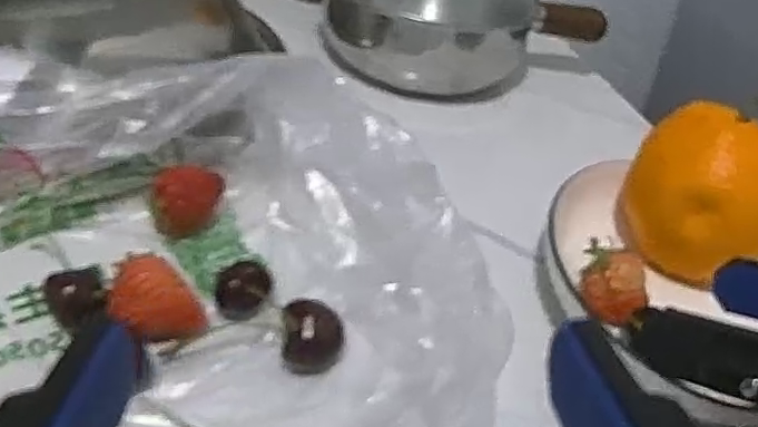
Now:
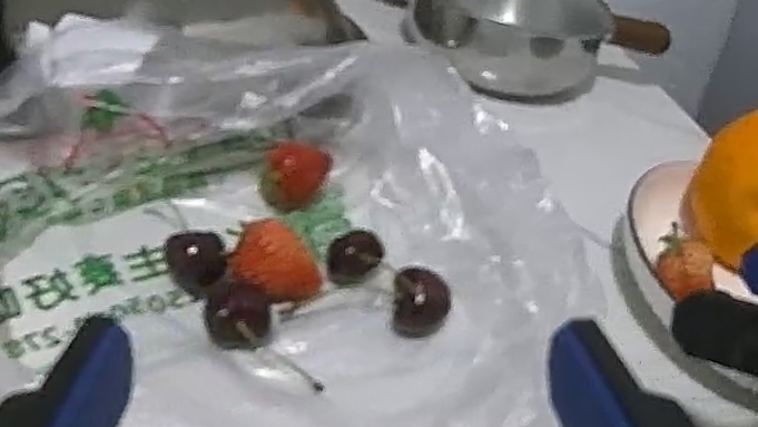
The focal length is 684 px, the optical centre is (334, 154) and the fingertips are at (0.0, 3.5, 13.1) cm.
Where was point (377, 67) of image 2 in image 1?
[267, 80]
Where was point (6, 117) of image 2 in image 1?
out of view
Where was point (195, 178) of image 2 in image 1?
[83, 208]
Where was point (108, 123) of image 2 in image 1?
out of view
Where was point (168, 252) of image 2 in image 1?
[47, 292]
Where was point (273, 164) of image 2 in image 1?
[157, 191]
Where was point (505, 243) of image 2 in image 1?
[403, 269]
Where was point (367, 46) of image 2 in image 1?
[262, 56]
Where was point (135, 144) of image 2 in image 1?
[10, 179]
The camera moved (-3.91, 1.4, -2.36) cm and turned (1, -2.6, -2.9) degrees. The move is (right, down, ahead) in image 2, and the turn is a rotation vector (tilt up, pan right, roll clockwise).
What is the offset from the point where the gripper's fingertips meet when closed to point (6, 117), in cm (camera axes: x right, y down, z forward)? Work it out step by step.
Match in image 1: out of view, so can't triangulate
Depth: about 27.8 cm
Right of the camera: about -14.6 cm
Down from the camera: about -1.6 cm
From the fingertips = (right, down, depth) - fingertips = (-14.6, -1.6, 27.8) - (0.0, 3.5, 13.1) = (-14.6, -5.1, 14.7) cm
Would closing now pinch that exact spot? no
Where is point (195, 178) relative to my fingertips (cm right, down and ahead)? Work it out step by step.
Match in image 1: (83, 208)
Lens distortion: too large to triangulate
Depth: about 35.4 cm
Right of the camera = (x - centre x) * depth / focal length = (195 - 334) * 35.4 / 684 = -7.2 cm
Down from the camera = (y - centre y) * depth / focal length = (178 - 154) * 35.4 / 684 = 1.2 cm
From the fingertips = (right, down, depth) - fingertips = (-7.2, 1.2, 35.4) - (0.0, 3.5, 13.1) = (-7.2, -2.3, 22.3) cm
Would closing now pinch that exact spot? no
